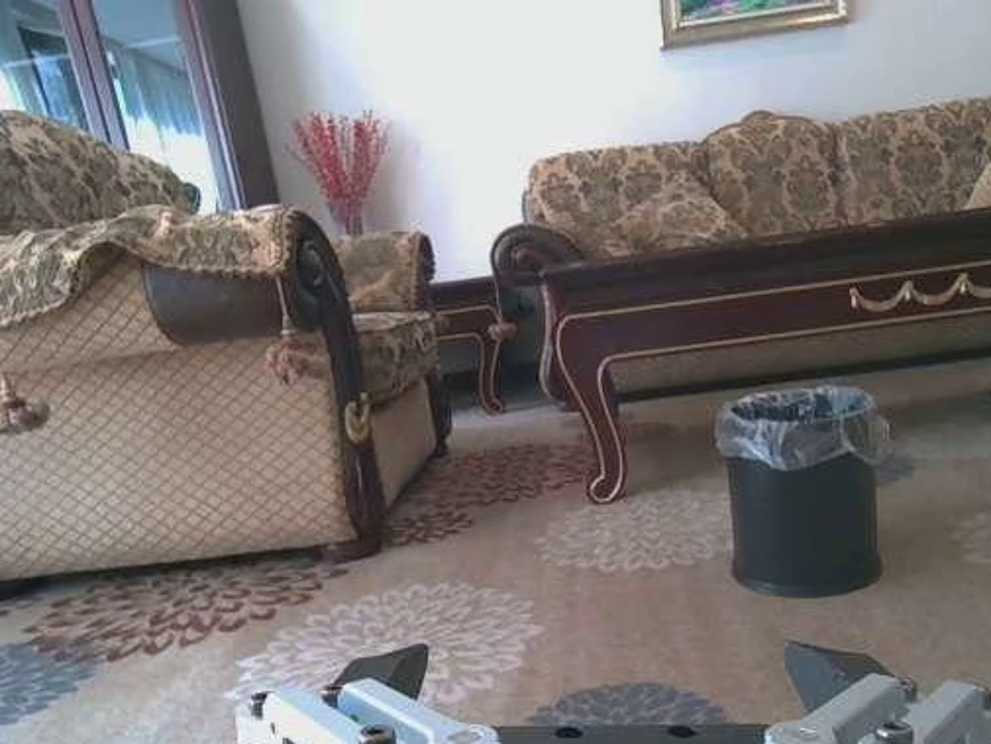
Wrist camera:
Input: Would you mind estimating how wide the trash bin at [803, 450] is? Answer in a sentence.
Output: The span of the trash bin at [803, 450] from edge to edge is 7.9 inches.
